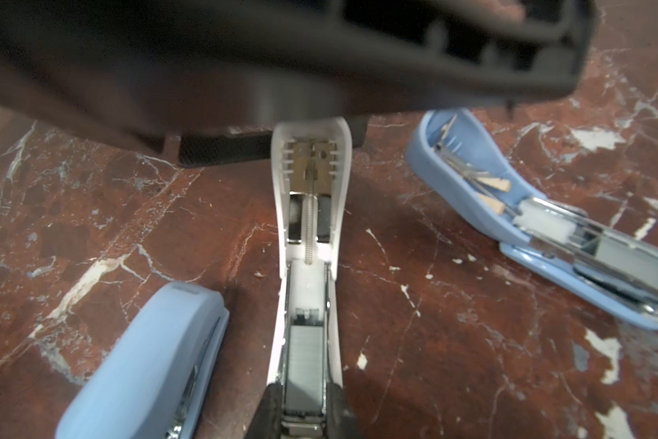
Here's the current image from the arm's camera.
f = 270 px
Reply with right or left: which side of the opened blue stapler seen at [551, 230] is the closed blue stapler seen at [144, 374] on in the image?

left

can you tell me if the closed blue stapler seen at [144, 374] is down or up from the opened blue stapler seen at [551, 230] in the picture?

down

